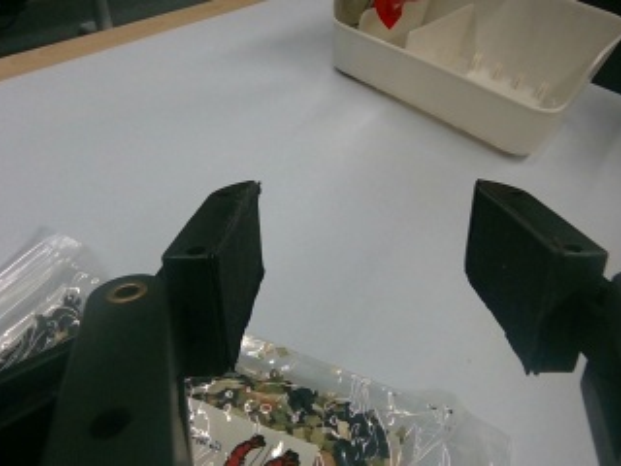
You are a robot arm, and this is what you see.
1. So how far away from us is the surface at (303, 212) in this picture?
approximately 28.4 cm
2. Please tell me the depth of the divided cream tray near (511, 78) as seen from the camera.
approximately 42.9 cm
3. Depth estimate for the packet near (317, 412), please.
approximately 18.6 cm
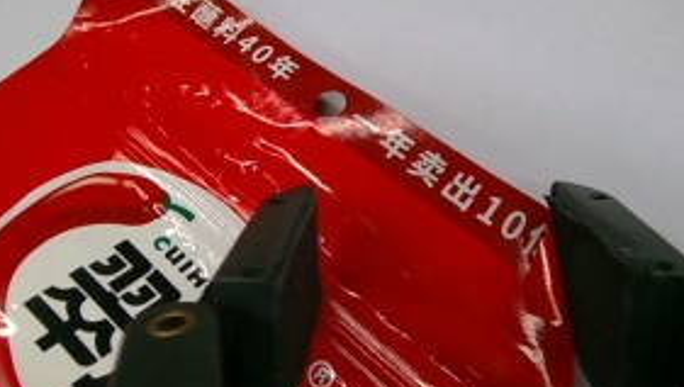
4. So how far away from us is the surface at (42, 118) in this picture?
approximately 14.0 cm
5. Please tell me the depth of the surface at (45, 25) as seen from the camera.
approximately 17.1 cm
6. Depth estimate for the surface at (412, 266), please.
approximately 10.5 cm
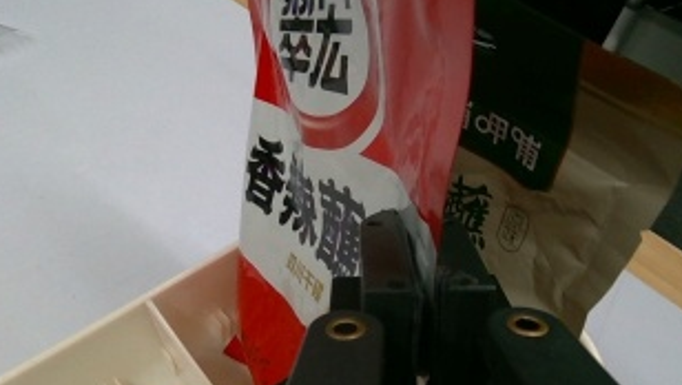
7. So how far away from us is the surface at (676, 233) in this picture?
approximately 129.6 cm
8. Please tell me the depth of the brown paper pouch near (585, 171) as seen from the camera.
approximately 11.4 cm
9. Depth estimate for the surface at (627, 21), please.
approximately 135.5 cm
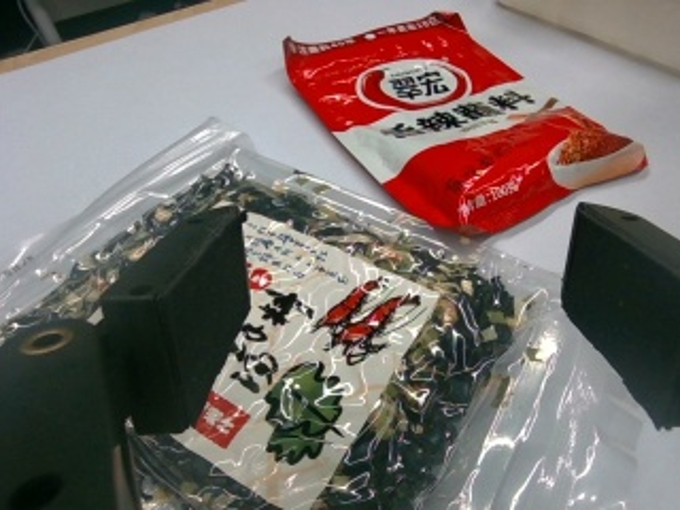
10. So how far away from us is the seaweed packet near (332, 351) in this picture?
approximately 17.4 cm
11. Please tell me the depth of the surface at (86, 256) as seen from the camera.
approximately 21.8 cm
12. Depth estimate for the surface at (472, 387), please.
approximately 16.5 cm
